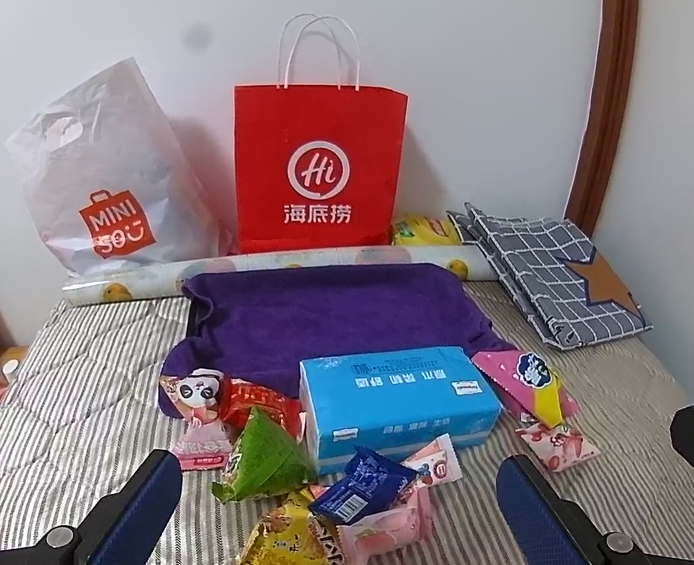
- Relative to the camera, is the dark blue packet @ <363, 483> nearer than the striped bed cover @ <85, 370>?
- Yes.
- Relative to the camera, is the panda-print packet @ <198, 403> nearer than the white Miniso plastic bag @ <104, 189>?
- Yes.
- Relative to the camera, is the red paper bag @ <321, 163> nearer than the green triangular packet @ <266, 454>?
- No.
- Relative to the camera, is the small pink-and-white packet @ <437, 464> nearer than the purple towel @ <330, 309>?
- Yes.
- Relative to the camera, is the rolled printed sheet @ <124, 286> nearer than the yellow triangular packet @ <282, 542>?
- No.
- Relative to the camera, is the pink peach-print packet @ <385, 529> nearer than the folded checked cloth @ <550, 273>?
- Yes.
